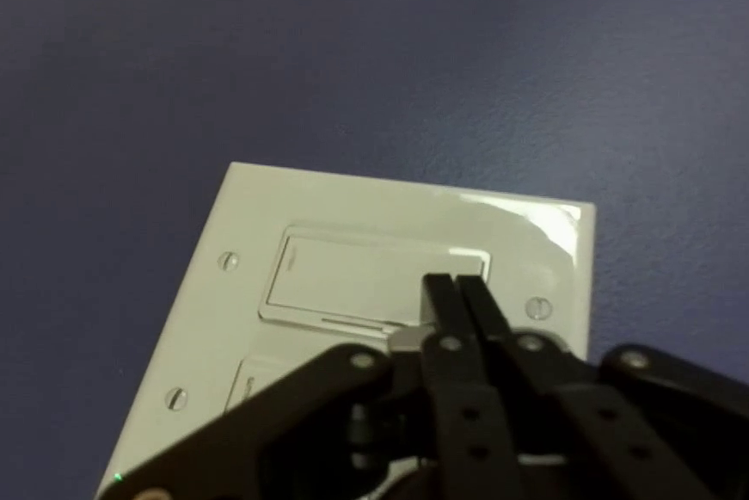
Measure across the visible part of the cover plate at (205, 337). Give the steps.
Actual size: about 13.8 cm
Edge pixels: (162, 329), (594, 208)
Apparent size = sqrt((594 - 162)^2 + (329 - 208)^2) = 449 px
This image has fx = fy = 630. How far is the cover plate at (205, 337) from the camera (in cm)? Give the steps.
Distance from the camera = focal length * actual size / apparent size = 630 * 13.8 / 449 = 19.4 cm
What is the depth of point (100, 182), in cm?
23.6
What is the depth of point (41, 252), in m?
0.223
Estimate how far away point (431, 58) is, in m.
0.241
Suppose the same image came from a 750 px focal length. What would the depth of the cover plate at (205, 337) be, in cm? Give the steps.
Distance from the camera = focal length * actual size / apparent size = 750 * 13.8 / 449 = 23.1 cm
